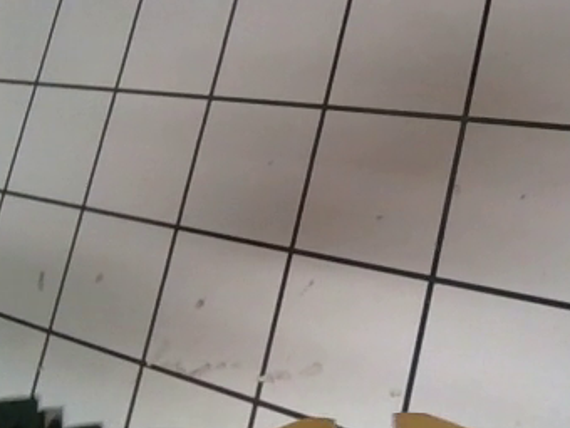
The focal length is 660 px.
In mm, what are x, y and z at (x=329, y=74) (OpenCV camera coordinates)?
(31, -96, 455)

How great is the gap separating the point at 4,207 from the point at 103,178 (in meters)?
0.115

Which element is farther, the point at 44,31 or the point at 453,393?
the point at 44,31

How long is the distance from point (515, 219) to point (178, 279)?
24.2 centimetres

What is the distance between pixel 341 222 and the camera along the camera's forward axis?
42.8 centimetres

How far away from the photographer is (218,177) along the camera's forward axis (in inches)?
19.14

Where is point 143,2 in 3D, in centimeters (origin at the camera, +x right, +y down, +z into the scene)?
(-11.8, -17.7, 56.5)

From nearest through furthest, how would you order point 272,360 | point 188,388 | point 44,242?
point 272,360 → point 188,388 → point 44,242

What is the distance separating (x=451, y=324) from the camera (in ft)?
1.239

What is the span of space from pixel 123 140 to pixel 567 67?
1.118ft

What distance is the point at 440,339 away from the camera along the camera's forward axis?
37.9 cm

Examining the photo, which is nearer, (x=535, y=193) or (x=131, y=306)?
(x=535, y=193)

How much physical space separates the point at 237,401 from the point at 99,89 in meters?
0.288

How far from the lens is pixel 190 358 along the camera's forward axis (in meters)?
0.466

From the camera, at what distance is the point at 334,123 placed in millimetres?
445

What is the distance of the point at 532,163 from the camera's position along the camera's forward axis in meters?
0.371

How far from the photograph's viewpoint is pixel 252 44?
49.5 cm

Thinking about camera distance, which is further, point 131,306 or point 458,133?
point 131,306

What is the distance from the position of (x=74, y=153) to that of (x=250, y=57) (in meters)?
0.179

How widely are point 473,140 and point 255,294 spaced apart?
0.175 meters

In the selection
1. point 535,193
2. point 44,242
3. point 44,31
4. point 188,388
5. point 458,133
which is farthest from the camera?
point 44,31

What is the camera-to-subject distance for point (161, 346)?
481 mm

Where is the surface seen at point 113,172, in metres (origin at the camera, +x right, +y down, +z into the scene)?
(-0.135, -0.034, 0.542)
